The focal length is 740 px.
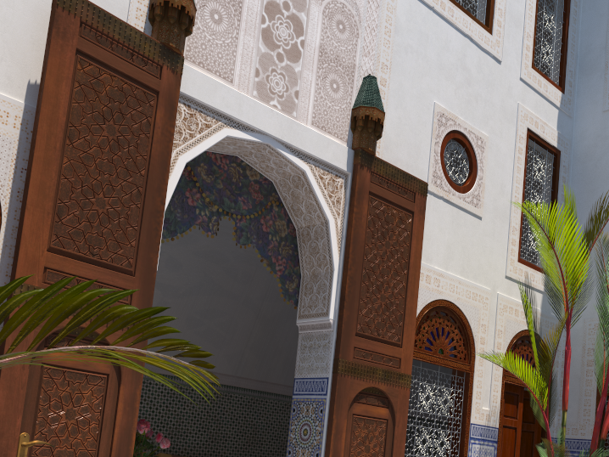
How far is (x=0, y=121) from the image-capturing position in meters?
2.91

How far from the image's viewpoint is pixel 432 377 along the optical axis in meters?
7.86

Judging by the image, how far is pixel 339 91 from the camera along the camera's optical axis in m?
4.14

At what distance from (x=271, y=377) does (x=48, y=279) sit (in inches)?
151

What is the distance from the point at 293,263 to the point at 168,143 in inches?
43.3

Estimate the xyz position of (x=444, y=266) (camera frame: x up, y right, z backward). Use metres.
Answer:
(-0.23, 0.86, -4.55)

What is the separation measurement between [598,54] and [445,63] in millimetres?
1750

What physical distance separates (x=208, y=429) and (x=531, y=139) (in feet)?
10.9

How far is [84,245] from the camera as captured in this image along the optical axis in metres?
2.93

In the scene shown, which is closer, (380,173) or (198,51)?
(198,51)

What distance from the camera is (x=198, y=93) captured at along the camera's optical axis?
11.5 ft

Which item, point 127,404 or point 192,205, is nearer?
point 127,404

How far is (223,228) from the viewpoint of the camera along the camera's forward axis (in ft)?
20.9

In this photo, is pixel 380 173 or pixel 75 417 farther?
pixel 380 173

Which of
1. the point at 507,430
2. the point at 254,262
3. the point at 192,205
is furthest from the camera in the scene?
the point at 254,262

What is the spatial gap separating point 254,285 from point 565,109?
2.85m

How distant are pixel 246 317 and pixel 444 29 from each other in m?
2.81

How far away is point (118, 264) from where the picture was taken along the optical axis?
9.93 ft

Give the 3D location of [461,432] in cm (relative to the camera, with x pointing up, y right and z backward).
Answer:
(-126, 99, -448)

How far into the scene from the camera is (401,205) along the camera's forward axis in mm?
4248

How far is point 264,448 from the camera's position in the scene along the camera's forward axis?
624 cm

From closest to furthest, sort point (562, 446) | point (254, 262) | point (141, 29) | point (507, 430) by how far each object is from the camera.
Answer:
1. point (141, 29)
2. point (562, 446)
3. point (507, 430)
4. point (254, 262)

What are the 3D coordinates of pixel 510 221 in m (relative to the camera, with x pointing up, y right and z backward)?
(0.05, 1.40, -5.08)
